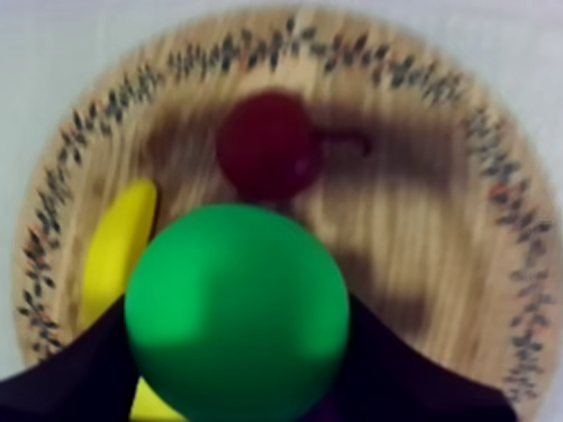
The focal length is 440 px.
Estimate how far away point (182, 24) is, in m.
0.235
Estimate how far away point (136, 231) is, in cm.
21.2
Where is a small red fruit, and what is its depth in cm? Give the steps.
Position in the image: (269, 146)
Edges: (259, 95), (312, 183)
Size in the image = √((312 - 259)² + (183 - 95)²) = 103 px
True size ≈ 4.5 cm
Distance = focal length · true size / size in the image = 440 · 4.5 / 103 = 19.2 cm
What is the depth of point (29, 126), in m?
0.255
